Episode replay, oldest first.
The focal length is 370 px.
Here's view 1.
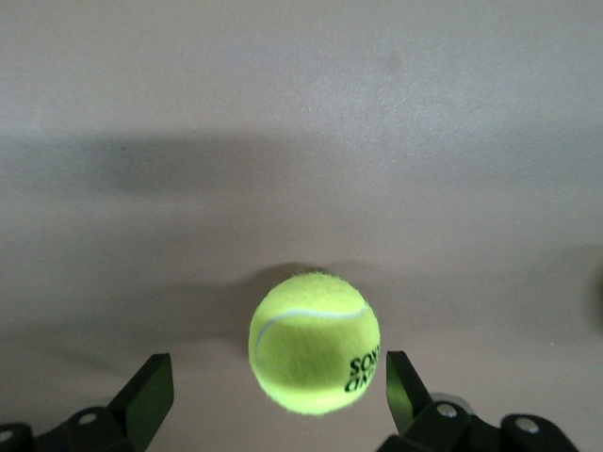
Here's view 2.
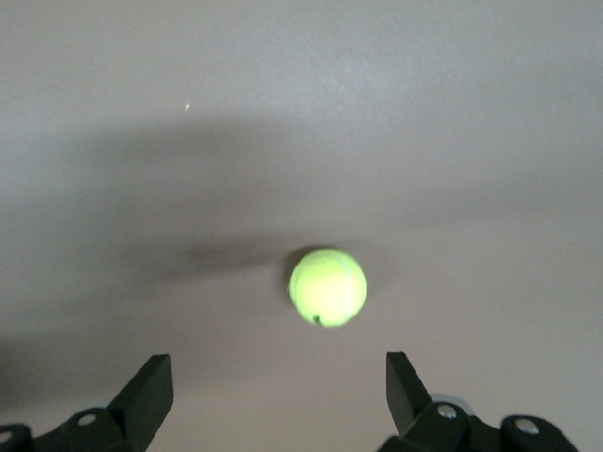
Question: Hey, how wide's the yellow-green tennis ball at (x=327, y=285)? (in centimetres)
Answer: 6.5 cm

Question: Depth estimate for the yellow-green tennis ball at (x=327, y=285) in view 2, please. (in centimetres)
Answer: 30.3 cm

